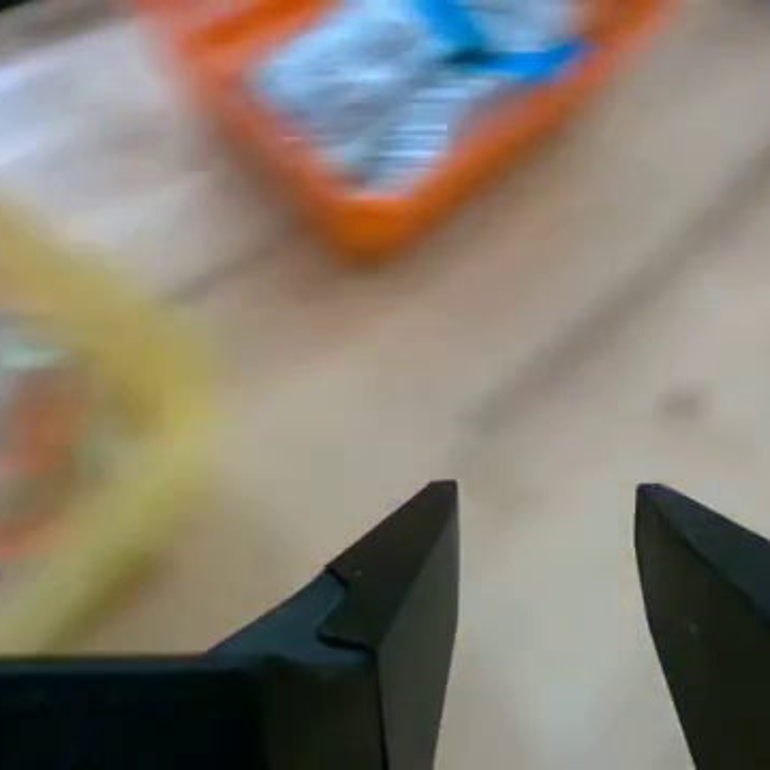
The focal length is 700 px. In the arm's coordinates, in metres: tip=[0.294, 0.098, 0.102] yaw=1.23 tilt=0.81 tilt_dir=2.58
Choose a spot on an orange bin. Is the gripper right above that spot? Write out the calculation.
Orange bin: at (204, 35)
Going straight down, the gripper lands at: (443, 607)
Offset right in the picture ≈ -0.087 m
Offset up in the picture ≈ 0.165 m
Picture right, in the arm's axes = (cos(yaw), sin(yaw)) = (cos(1.23), sin(1.23)) = (0.334, 0.942)
Picture up, in the arm's axes = (-sin(yaw), cos(yaw)) = (-0.942, 0.334)
Move = offset right · picture right + offset up · picture up = -0.087 · (0.334, 0.942) + 0.165 · (-0.942, 0.334) = (-0.184, -0.027) m
Target = tip + move = (0.294, 0.098) + (-0.184, -0.027) = (0.110, 0.071) m
Distance to move = √((-0.184)² + (-0.027)²) = 0.186 m
Lined up (within 0.02 m)? 0.186 ≥ 0.02, so no
